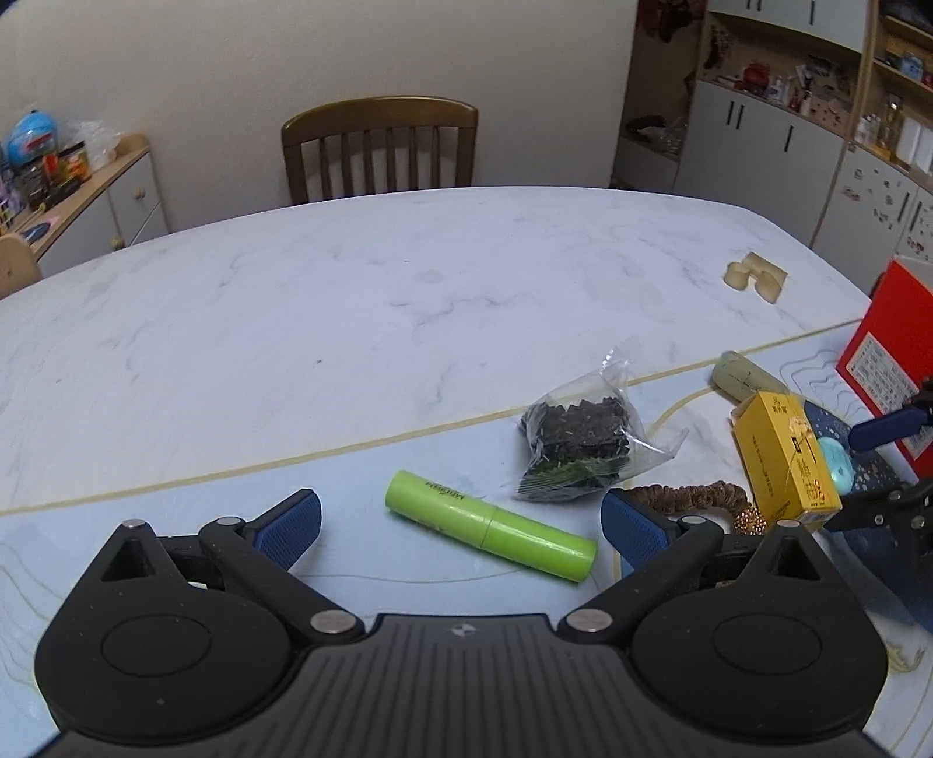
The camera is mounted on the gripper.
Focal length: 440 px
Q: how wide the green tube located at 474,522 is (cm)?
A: 1.7
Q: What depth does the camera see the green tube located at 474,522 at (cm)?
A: 15.2
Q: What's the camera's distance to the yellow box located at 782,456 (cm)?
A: 15.8
